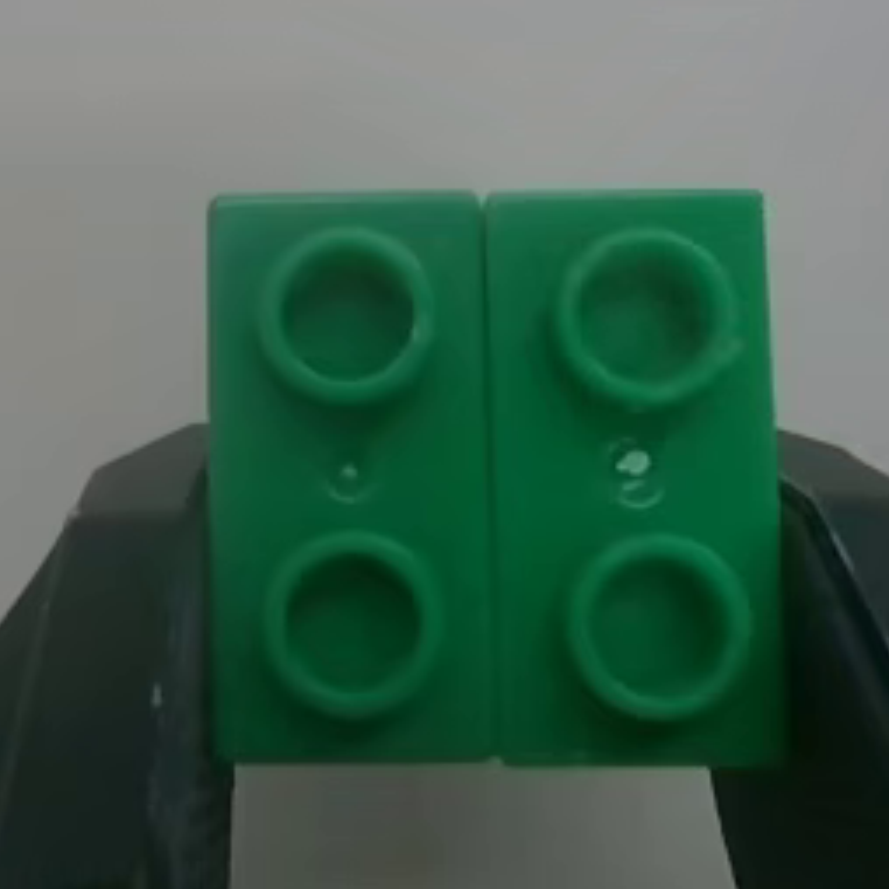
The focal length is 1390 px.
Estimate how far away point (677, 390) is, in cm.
7.7
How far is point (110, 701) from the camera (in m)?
0.07
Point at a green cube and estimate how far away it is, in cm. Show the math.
Location: (351, 582)
Edge pixels: (343, 198), (354, 762)
Size in the image = √((354 − 343)² + (762 − 198)²) = 564 px
Actual size ≈ 3.2 cm
Distance = focal length × actual size ÷ size in the image = 1390 × 3.2 ÷ 564 = 7.9 cm
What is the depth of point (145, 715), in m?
0.06
